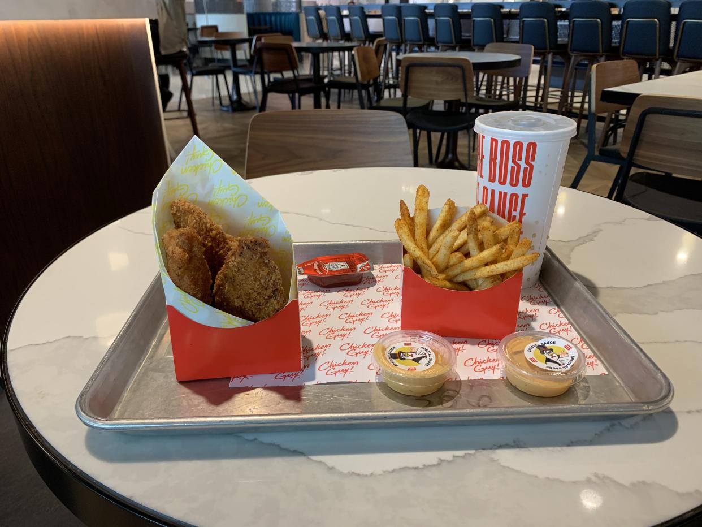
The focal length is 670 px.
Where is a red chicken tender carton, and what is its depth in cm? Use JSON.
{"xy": [202, 320], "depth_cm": 51.7}
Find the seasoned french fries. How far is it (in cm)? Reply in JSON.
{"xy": [461, 245], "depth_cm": 63.7}
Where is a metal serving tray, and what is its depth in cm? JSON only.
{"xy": [354, 405], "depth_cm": 52.7}
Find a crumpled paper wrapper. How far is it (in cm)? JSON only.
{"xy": [224, 211], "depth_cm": 60.4}
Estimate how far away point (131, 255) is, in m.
0.766
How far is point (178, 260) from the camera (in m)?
0.514
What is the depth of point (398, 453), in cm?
48.9
